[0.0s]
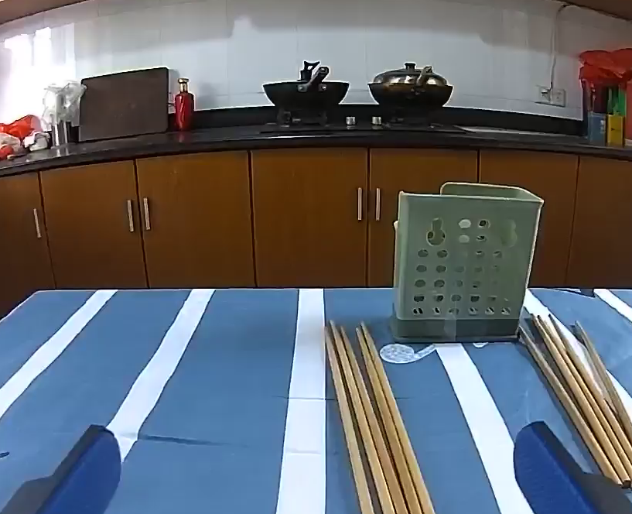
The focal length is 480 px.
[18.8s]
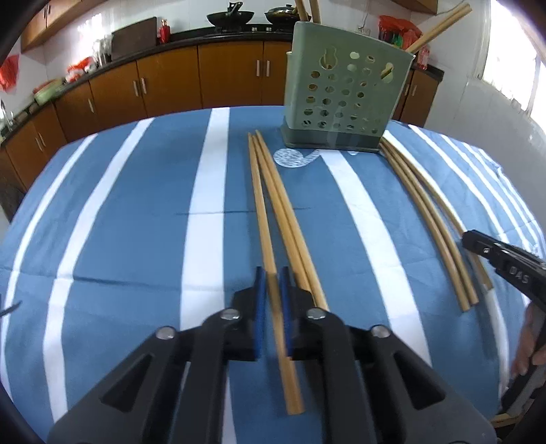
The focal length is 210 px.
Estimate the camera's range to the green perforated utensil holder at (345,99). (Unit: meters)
About 0.185 m.
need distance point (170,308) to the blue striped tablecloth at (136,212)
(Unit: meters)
About 0.096 m.
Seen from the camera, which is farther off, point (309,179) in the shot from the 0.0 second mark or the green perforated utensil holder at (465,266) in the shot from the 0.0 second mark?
Point (309,179) in the shot from the 0.0 second mark, I'd say.
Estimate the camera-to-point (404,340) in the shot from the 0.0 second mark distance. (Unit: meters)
Maybe 0.445 m.
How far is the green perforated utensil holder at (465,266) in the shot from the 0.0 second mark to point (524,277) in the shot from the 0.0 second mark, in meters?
That's roughly 0.064 m.
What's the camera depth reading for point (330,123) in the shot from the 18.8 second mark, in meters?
I'd estimate 0.209 m.
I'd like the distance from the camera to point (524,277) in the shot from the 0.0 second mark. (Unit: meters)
That's 0.424 m.
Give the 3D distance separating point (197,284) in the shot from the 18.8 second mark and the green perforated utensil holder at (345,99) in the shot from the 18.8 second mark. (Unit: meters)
0.220 m or so.
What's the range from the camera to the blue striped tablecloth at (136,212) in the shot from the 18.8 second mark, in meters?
It's 0.157 m away.
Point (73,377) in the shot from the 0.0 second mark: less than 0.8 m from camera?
yes
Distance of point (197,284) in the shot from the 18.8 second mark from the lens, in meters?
I'd say 0.124 m.
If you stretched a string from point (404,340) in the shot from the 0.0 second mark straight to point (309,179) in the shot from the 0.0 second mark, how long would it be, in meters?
Somewhere around 1.132 m.
